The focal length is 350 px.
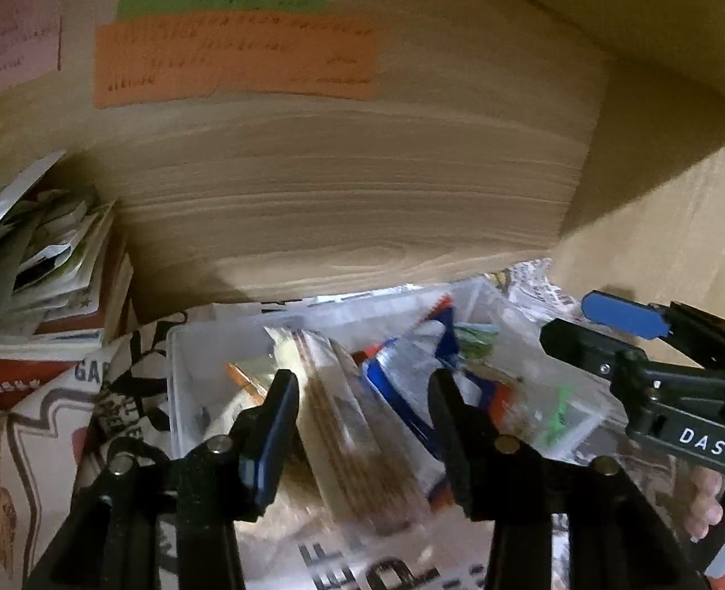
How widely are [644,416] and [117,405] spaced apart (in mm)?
283

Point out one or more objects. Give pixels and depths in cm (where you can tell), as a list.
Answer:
- clear plastic bin [184,376]
- brown striped packet [359,450]: 12.2 cm
- blue-and-white packet [410,376]: 16.6 cm

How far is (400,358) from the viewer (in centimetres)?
17.2

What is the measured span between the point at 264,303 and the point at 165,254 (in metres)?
0.102

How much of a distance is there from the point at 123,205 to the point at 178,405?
16.0 cm

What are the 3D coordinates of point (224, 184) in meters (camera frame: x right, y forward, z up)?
(-0.103, 0.238, 0.082)

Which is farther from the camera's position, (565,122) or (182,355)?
(565,122)

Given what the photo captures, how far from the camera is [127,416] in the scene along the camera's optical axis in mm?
190

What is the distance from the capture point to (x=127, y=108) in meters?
0.171

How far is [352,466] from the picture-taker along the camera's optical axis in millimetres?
117

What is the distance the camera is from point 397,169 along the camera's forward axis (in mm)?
286

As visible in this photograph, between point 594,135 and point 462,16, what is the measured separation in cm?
25.1

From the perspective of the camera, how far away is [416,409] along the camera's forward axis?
0.518ft

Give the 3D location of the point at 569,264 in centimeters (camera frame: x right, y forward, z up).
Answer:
(28.6, 42.0, 4.2)

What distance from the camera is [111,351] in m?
0.158

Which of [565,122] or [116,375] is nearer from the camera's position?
[116,375]

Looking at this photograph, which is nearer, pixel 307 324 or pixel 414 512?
pixel 414 512

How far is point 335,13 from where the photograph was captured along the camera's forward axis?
18.3cm
